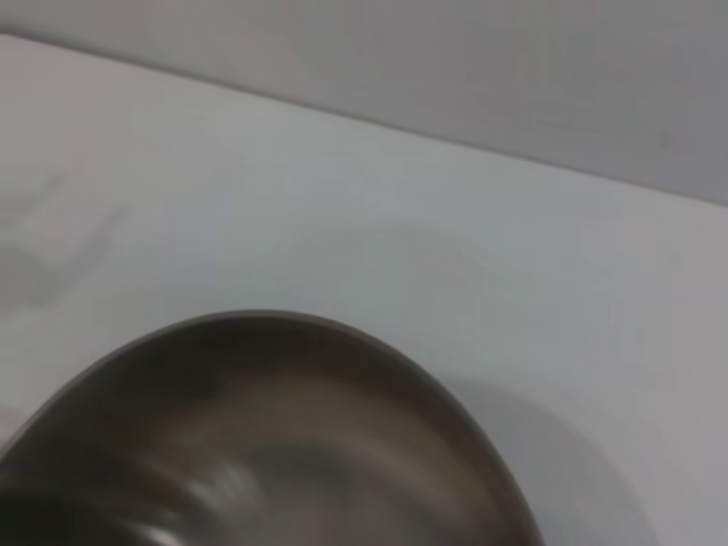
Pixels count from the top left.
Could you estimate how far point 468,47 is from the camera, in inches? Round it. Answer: 15 in.
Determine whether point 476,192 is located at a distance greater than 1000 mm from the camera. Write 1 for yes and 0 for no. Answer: 0
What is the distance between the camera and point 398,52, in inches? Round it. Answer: 16 in.
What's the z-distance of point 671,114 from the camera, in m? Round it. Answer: 0.36 m.
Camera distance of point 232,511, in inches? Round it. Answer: 12 in.
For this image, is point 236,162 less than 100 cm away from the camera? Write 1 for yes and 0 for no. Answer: 1
